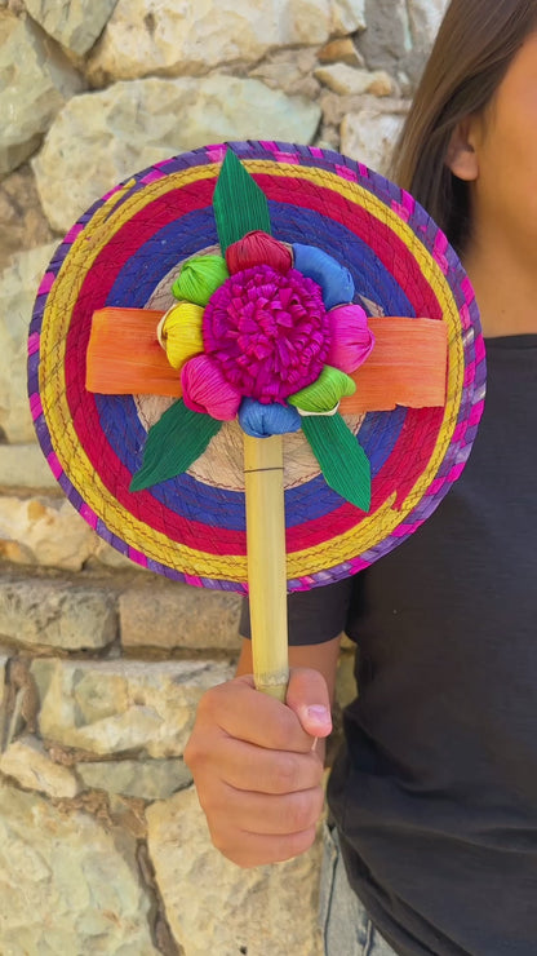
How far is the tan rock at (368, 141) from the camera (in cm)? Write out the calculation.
Edge pixels: (340, 128), (402, 128)
Real size ≈ 7.1 cm
Size in pixels = 402 − 340 = 62 px
Focal length ≈ 790 px
Distance from the camera = focal length × real size / size in pixels = 790 × 7.1 / 62 = 90.5 cm
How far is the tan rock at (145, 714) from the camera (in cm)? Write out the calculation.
Edge pixels: (49, 673), (230, 674)
Real size ≈ 20.8 cm
Size in pixels = √((230 − 49)² + (674 − 673)²) = 181 px
Distance from the camera = focal length × real size / size in pixels = 790 × 20.8 / 181 = 90.8 cm
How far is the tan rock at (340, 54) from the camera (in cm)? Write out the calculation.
Edge pixels: (316, 54), (362, 57)
Real size ≈ 5.2 cm
Size in pixels = √((362 − 316)² + (57 − 54)²) = 46 px
Distance from the camera = focal length × real size / size in pixels = 790 × 5.2 / 46 = 89.3 cm
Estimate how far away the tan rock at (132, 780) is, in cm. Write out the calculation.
Edge pixels: (80, 779), (190, 779)
Real size ≈ 12.8 cm
Size in pixels = 190 − 80 = 110 px
Distance from the camera = focal length × real size / size in pixels = 790 × 12.8 / 110 = 91.9 cm
